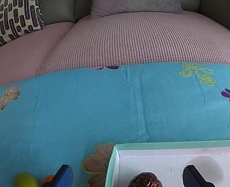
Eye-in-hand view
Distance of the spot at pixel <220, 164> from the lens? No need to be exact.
6 inches
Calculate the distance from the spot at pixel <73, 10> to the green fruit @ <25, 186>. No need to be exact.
35 inches
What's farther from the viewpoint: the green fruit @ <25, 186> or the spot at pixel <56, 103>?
the spot at pixel <56, 103>
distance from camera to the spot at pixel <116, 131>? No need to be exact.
8 inches
